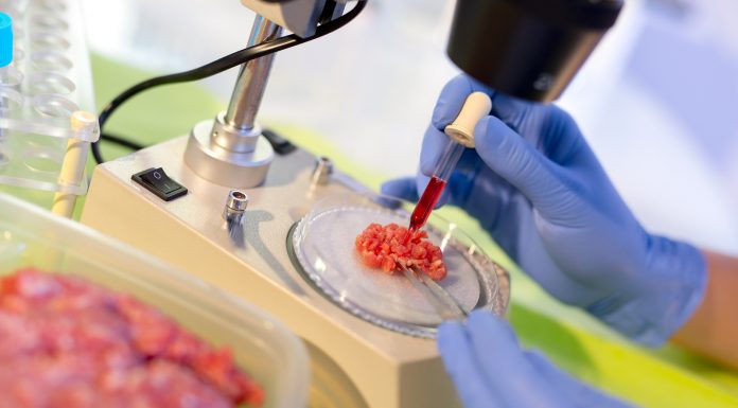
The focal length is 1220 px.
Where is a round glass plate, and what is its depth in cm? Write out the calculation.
Position in the image: (384, 288)
Endpoints: (293, 235), (507, 301)
Size in pixels = √((507 - 293)² + (301 - 235)²) = 224 px
Actual size ≈ 9.4 cm
Distance from the camera = focal length × actual size / size in pixels = 1220 × 9.4 / 224 = 51.2 cm
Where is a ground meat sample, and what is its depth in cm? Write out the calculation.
Position in the image: (400, 250)
Endpoints: (356, 237), (444, 264)
Size in pixels = √((444 - 356)² + (264 - 237)²) = 92 px
Actual size ≈ 3.9 cm
Distance from the camera = focal length × actual size / size in pixels = 1220 × 3.9 / 92 = 51.7 cm
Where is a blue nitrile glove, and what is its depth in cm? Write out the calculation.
Position in the image: (561, 215)
Endpoints: (437, 107), (685, 320)
Size in pixels = √((685 - 437)² + (320 - 107)²) = 327 px
Actual size ≈ 16.4 cm
Distance from the camera = focal length × actual size / size in pixels = 1220 × 16.4 / 327 = 61.2 cm
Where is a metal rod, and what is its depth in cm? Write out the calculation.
Position in the image: (251, 78)
Endpoints: (238, 128), (268, 20)
Size in pixels = √((268 - 238)² + (128 - 20)²) = 112 px
Actual size ≈ 4.8 cm
Distance from the camera = focal length × actual size / size in pixels = 1220 × 4.8 / 112 = 52.3 cm
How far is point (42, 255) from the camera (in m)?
0.45
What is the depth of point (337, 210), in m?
0.54
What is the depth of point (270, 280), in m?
0.48
